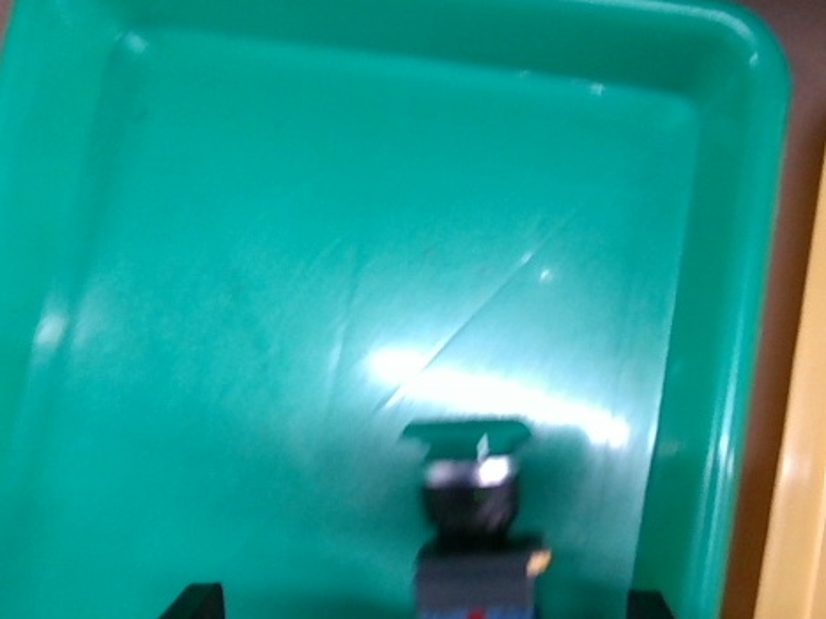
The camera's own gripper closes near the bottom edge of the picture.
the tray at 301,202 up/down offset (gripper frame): 104 mm up.
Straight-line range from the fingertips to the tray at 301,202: 143 mm.
